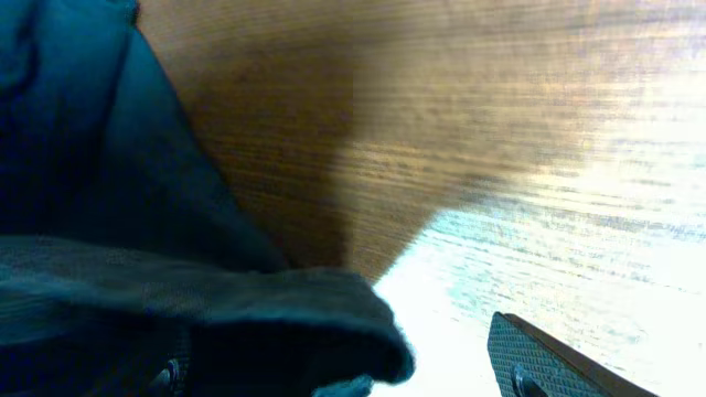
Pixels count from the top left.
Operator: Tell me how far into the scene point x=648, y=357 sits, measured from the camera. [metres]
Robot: About 0.113 metres.
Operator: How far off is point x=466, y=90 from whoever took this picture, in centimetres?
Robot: About 12.0 centimetres.
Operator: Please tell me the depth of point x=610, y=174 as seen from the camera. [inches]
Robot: About 4.1 inches.
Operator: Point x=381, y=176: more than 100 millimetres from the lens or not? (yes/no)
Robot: Yes.
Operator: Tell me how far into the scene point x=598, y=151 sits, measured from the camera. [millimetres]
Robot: About 105 millimetres.
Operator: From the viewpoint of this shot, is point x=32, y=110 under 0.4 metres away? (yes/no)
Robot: Yes.
